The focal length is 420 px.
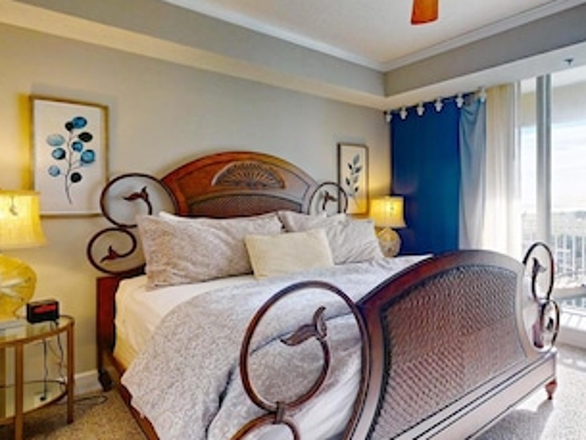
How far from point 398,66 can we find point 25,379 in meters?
3.59

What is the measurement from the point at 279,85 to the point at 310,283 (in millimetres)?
2820

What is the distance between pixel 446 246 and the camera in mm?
3918

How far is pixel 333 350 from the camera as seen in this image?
58.4 inches

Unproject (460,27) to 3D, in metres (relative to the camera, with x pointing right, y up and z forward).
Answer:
(1.32, 1.51, 2.98)

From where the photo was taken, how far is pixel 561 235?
10.5 feet

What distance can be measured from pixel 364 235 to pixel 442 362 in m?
1.69

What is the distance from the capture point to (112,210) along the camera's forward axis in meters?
3.27

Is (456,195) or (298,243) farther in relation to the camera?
(456,195)

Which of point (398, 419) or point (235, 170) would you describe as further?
point (235, 170)

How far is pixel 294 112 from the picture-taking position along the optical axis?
395 centimetres

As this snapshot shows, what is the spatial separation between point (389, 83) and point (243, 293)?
276 centimetres

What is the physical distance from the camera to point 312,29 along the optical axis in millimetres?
3273

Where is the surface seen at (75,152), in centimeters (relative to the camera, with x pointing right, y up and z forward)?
(-129, 44, 313)

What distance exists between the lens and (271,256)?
286cm

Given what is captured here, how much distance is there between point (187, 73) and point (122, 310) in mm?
1750

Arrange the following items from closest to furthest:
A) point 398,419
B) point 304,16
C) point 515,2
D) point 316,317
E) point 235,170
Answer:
point 316,317 < point 398,419 < point 515,2 < point 304,16 < point 235,170

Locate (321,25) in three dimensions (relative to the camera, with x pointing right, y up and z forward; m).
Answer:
(0.26, 1.49, 3.18)

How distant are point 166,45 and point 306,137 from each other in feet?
4.67

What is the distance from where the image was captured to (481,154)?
3.53 meters

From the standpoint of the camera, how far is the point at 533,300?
2236 mm

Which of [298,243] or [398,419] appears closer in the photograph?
[398,419]

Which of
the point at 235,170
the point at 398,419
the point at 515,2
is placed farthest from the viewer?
the point at 235,170
